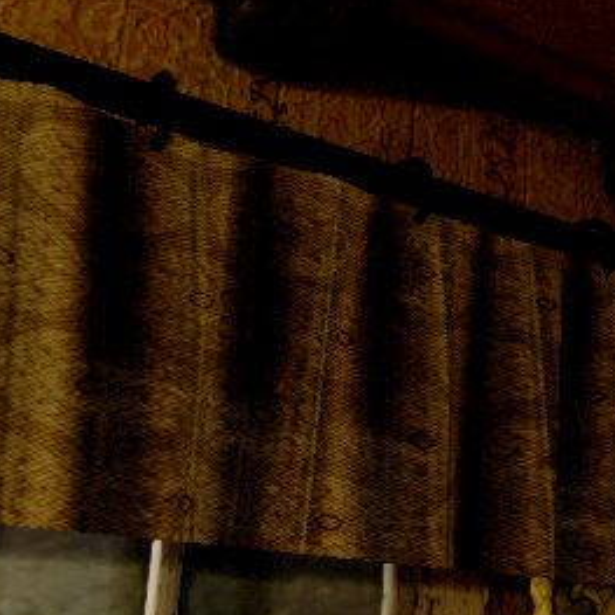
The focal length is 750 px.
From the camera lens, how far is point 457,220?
111 centimetres

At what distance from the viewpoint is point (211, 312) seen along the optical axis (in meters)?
0.87

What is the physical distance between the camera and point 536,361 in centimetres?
110

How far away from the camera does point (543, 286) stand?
116 centimetres

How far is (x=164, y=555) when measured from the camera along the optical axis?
1.01m

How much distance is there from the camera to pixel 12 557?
36.9 inches

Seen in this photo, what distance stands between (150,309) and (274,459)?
0.77ft

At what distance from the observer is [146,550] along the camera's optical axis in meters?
1.04

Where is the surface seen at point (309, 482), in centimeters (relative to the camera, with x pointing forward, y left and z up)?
(90, 0, -22)

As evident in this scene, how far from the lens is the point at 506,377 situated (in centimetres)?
109

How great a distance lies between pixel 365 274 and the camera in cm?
102

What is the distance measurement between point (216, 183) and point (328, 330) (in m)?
0.23

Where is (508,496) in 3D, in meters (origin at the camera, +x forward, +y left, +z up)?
(1.03, -0.26, -0.26)

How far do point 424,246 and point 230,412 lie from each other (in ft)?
1.22

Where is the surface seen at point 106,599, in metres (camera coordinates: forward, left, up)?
(0.99, 0.28, -0.41)

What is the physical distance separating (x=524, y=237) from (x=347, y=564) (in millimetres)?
586
